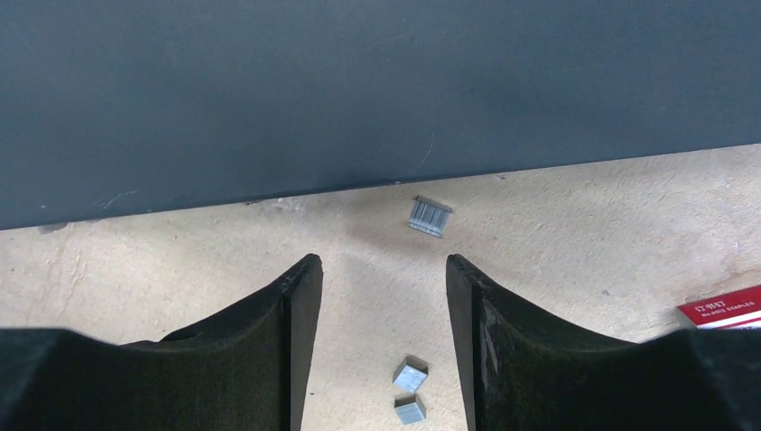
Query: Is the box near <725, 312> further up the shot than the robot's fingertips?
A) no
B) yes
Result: A
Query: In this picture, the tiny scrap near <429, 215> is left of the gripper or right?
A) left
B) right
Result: B
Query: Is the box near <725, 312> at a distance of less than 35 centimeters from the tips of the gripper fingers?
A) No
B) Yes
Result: B
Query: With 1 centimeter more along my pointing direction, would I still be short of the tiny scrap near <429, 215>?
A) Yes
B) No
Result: A
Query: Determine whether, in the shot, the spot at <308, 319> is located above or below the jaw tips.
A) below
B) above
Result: A
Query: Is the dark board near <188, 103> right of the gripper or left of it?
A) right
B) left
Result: B
